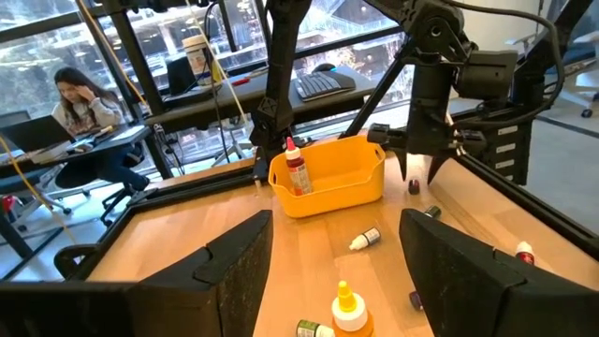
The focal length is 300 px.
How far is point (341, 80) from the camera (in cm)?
111.2
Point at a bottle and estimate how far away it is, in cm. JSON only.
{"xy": [352, 317], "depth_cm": 23.4}
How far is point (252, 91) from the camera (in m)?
1.005
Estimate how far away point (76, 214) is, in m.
2.913
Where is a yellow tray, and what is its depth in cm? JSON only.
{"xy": [343, 160], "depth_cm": 62.3}
